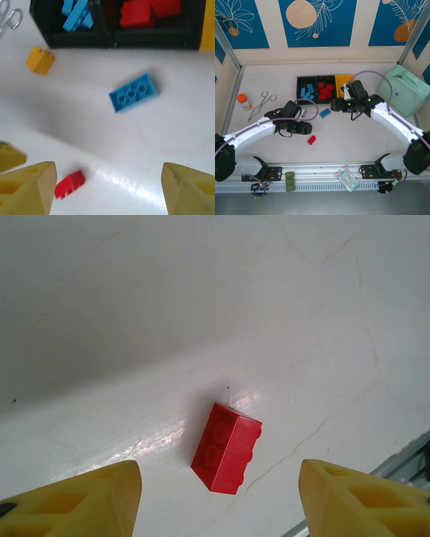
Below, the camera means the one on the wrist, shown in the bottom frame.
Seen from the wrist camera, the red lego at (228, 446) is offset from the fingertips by 5 millimeters right.
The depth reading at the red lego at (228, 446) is 154 millimeters.
